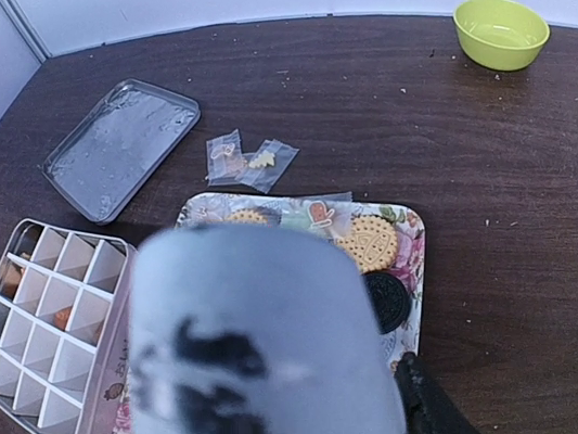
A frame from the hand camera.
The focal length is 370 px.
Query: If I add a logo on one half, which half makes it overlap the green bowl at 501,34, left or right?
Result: right
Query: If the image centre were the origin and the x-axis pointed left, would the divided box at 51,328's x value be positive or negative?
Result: positive
